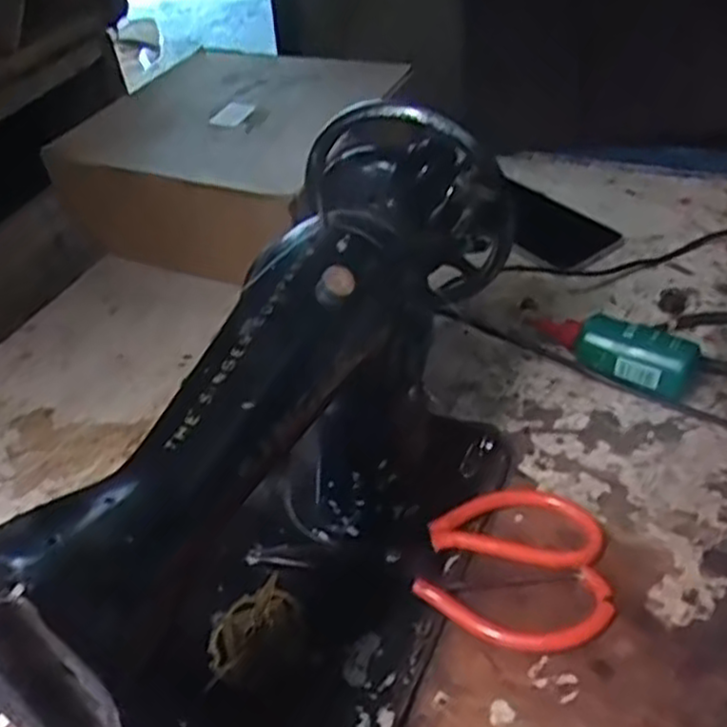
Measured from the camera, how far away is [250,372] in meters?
0.32

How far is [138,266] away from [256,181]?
147 mm

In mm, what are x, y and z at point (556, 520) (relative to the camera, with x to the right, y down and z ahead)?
(114, 93, 451)

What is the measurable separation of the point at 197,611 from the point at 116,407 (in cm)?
19.2

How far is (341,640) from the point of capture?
1.357ft

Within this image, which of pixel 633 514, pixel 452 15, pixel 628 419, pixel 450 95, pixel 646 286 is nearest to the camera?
pixel 633 514

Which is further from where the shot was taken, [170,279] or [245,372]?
[170,279]

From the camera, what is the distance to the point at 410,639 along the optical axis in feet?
1.34

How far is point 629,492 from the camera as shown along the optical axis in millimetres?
469

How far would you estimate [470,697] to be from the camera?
0.38 metres

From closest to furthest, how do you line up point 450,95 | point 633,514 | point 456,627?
point 456,627 → point 633,514 → point 450,95

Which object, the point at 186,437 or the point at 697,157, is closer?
the point at 186,437

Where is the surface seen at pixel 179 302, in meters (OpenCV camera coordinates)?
(-0.154, -0.051, 0.638)

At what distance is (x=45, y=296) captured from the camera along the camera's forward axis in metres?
0.77

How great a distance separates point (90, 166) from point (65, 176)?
2.8cm

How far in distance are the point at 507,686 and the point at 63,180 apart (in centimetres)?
54.7

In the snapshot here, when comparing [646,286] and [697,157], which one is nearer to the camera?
[646,286]

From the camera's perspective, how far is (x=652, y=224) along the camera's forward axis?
0.69 meters

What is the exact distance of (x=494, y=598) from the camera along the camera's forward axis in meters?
0.43

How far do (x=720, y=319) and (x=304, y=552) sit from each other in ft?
1.18

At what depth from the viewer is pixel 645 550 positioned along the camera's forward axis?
1.436 ft

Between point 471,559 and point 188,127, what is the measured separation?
472 mm

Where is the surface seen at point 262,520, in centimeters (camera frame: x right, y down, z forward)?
(-6.4, 9.9, 47.8)
